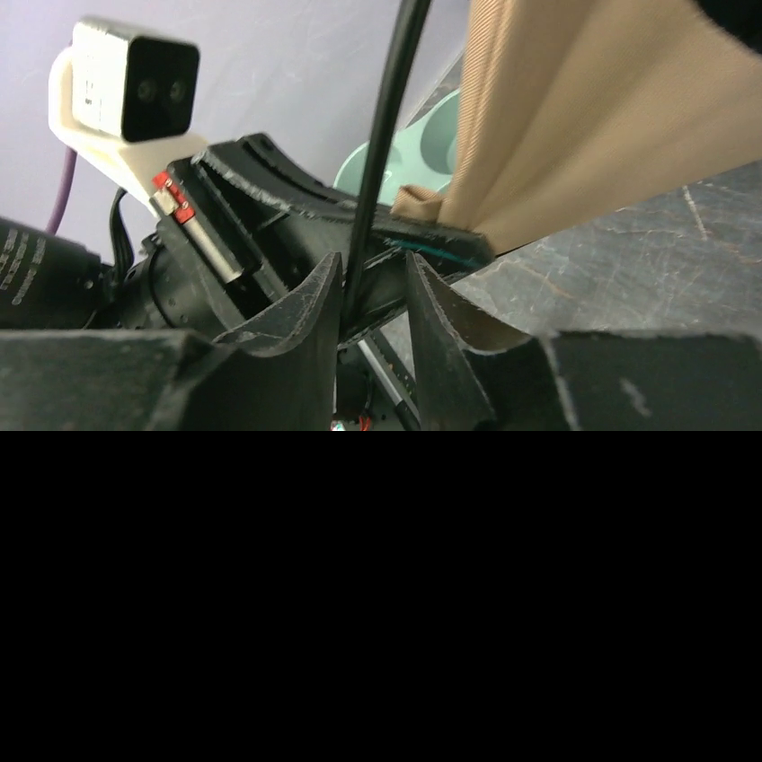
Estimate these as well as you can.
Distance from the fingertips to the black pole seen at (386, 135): 7 centimetres.
